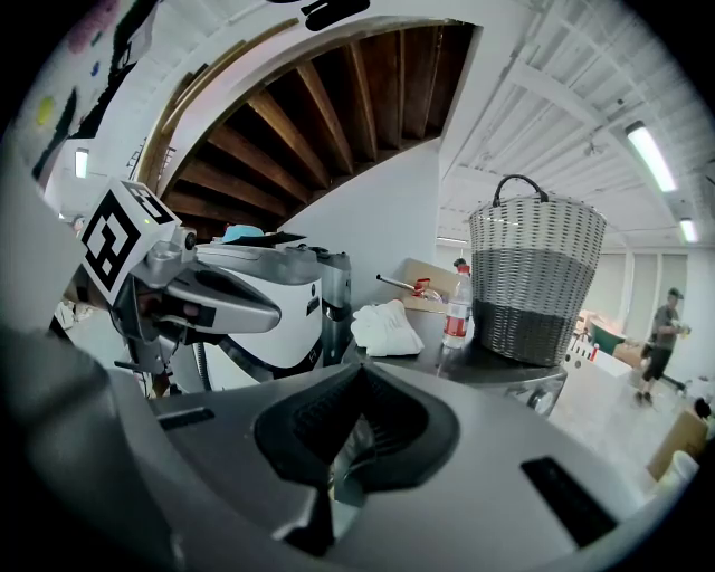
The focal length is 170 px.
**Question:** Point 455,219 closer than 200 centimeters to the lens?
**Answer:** no

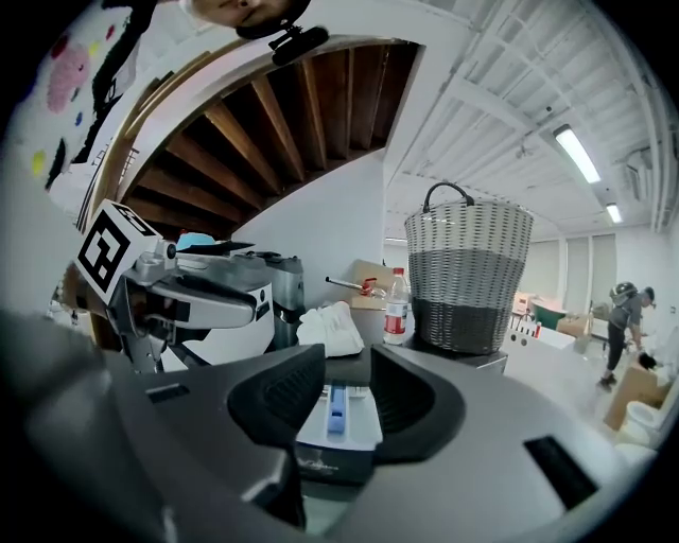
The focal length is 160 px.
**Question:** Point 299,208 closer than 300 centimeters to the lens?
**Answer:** yes

